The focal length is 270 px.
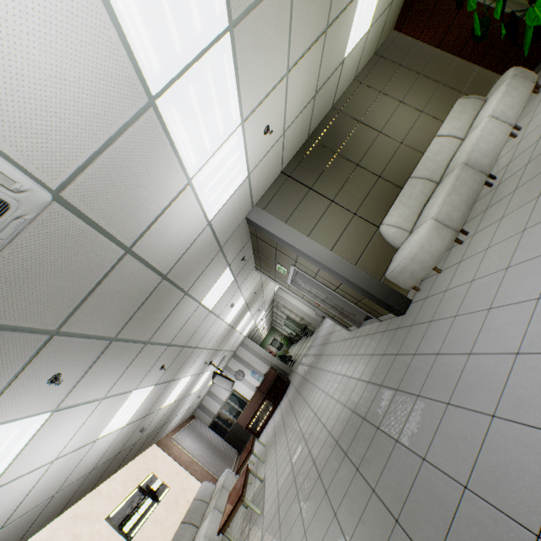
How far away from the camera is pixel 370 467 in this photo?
284cm

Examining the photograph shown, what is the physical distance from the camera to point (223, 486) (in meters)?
8.45

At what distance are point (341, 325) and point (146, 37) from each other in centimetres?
719

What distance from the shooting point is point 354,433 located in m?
3.66

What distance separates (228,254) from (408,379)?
371 centimetres

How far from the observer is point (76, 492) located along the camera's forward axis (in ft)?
18.2

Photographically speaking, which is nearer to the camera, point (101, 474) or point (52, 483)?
point (52, 483)

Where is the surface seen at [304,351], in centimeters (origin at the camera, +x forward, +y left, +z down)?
(1559, -197, 465)

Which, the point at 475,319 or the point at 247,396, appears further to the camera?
the point at 247,396

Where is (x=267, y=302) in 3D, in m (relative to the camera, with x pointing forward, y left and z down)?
(15.62, 0.17, 1.83)

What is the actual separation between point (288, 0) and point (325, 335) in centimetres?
1090

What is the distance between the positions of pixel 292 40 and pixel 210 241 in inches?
111

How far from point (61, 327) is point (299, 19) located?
4175 millimetres

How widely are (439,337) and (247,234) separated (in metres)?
3.92

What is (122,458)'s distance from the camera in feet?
23.7

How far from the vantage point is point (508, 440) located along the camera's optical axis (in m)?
1.68

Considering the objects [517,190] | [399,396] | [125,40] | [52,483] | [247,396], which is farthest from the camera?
[247,396]

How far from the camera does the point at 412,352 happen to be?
353 cm

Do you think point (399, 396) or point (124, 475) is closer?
point (399, 396)

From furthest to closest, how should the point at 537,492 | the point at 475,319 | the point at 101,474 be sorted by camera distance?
the point at 101,474
the point at 475,319
the point at 537,492

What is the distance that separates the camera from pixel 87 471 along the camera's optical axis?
17.7 feet

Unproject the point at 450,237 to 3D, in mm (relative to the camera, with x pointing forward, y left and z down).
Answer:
(4078, -2708, -491)

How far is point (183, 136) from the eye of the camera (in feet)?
8.36
